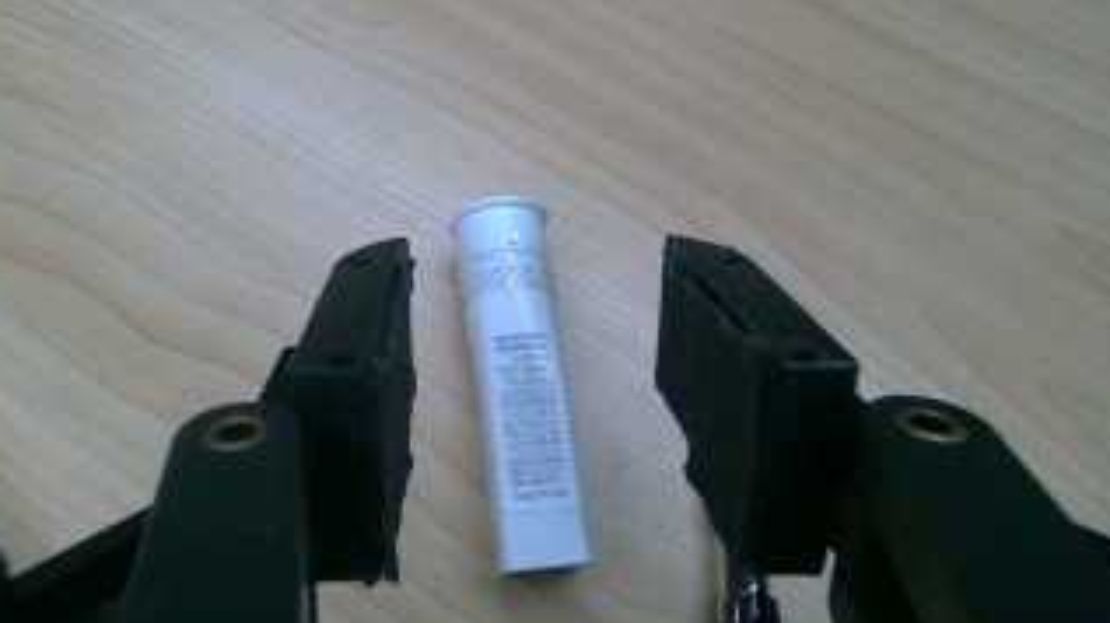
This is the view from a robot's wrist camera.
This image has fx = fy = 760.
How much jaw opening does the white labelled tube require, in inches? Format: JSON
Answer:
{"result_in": 0.8}
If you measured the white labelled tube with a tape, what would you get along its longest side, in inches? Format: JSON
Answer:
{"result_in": 3.4}
